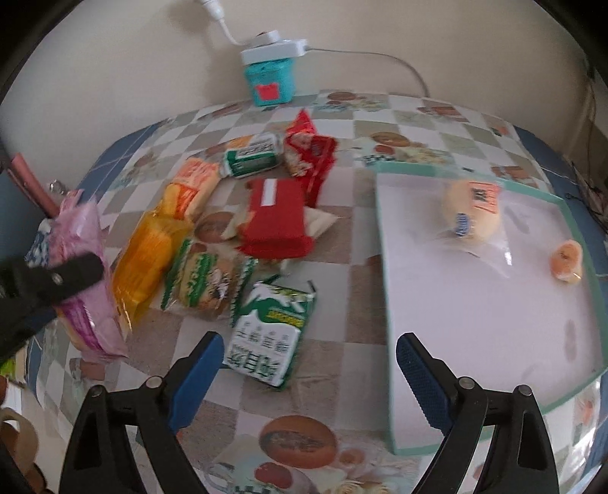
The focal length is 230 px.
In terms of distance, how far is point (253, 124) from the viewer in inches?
12.71

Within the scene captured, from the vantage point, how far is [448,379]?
0.222 ft

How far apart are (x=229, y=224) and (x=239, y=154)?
0.299ft

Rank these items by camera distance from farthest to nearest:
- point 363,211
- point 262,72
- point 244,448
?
point 262,72, point 363,211, point 244,448

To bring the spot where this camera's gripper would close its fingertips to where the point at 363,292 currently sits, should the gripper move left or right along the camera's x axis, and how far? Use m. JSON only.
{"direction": "right", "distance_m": 0.040}

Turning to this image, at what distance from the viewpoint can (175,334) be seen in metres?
0.170

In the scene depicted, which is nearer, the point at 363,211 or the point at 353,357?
the point at 353,357

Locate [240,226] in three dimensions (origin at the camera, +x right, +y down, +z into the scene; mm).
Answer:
(-56, -35, 188)

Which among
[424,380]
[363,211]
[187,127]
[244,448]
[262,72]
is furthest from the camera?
[187,127]

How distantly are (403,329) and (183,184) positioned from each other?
248 mm

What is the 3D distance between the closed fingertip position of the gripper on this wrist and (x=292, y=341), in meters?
0.015

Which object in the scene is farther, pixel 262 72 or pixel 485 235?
pixel 262 72

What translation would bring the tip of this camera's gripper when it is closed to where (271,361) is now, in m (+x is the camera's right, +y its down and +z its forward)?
(-0.023, 0.020, 0.003)

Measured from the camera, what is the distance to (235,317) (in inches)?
6.41

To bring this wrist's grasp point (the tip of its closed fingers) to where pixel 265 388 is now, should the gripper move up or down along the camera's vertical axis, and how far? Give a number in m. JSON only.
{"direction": "down", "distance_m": 0.048}

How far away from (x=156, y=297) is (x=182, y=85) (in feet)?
1.656

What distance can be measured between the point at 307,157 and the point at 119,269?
0.195 m

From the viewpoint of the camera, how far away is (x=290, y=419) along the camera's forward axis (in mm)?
134

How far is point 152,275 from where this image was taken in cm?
17.3

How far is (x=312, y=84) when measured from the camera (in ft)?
1.198

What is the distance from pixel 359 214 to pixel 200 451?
0.800 ft

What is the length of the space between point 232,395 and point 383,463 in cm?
11.8

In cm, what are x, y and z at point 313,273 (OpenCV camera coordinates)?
(0.4, 0.5, 18.5)

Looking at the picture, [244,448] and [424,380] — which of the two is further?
[244,448]

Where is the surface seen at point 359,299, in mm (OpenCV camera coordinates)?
(38, 24, 170)

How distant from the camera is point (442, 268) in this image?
0.171 metres

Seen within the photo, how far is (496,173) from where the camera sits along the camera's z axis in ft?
0.731
